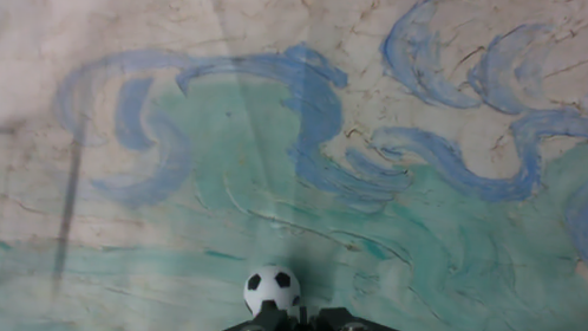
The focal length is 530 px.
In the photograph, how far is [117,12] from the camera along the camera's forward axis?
1.175ft

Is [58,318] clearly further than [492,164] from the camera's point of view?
Yes

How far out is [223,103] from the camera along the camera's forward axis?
1.156 ft

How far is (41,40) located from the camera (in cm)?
36.4

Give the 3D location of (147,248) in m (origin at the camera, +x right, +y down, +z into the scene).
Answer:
(-0.098, 0.055, 0.359)

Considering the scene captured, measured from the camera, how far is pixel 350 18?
34.2 cm

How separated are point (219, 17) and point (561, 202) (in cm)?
24.9

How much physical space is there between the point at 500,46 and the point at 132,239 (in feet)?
0.882

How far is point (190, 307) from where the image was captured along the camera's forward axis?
0.357m

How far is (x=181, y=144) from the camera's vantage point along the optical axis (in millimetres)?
356

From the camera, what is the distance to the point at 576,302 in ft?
1.088

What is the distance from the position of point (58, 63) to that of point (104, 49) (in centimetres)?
3.3

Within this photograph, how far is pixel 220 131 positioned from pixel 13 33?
6.06 inches

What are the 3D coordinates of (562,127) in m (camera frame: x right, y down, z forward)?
(0.168, -0.024, 0.330)

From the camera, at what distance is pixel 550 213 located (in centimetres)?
33.2

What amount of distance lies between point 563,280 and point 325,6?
0.757 feet

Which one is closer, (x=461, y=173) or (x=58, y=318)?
(x=461, y=173)

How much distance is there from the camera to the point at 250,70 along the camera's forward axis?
350 millimetres

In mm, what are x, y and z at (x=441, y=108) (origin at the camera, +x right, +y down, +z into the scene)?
(94, -37, 337)

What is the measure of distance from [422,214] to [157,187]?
17.5 centimetres
